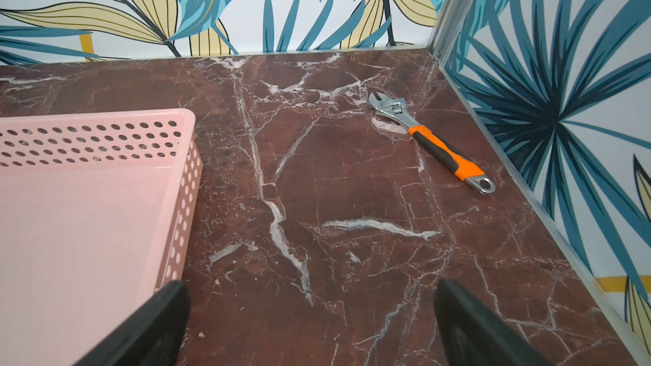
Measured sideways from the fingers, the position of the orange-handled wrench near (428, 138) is 6.3 inches to the right.
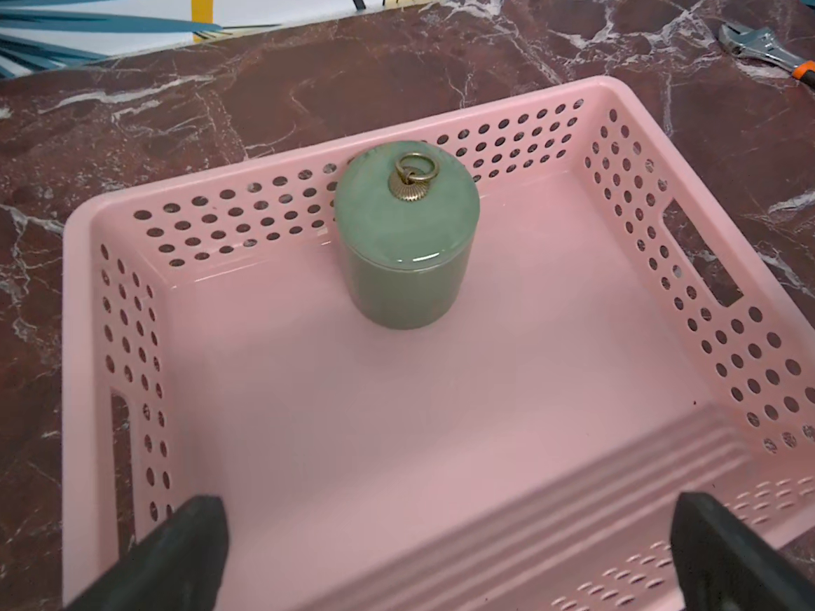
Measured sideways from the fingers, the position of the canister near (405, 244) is 0.8 inches to the left.
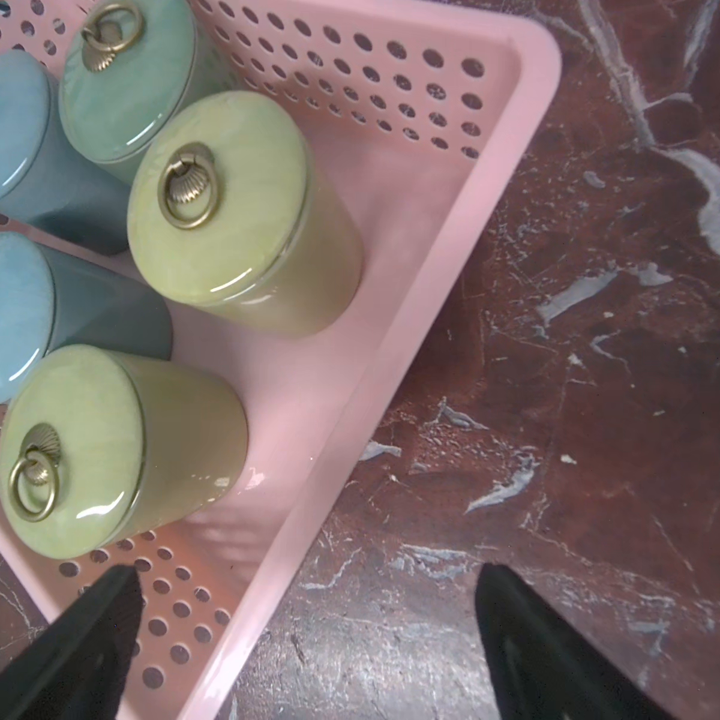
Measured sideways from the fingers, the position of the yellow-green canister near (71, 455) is 3.6 inches to the left.
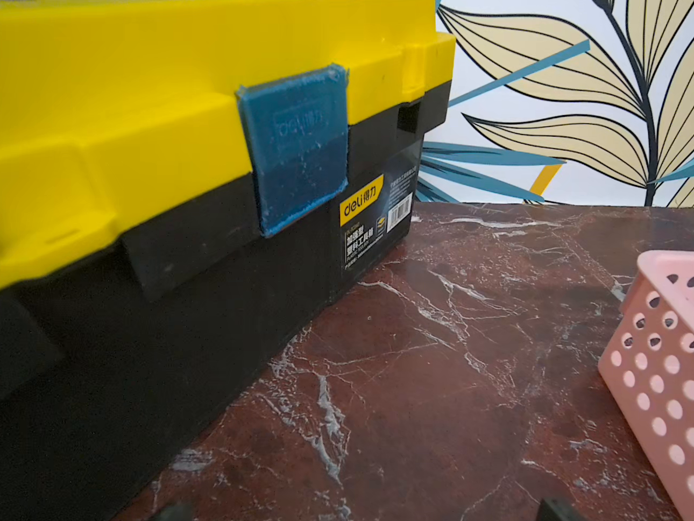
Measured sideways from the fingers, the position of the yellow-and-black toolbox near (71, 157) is 3.1 inches to the left.
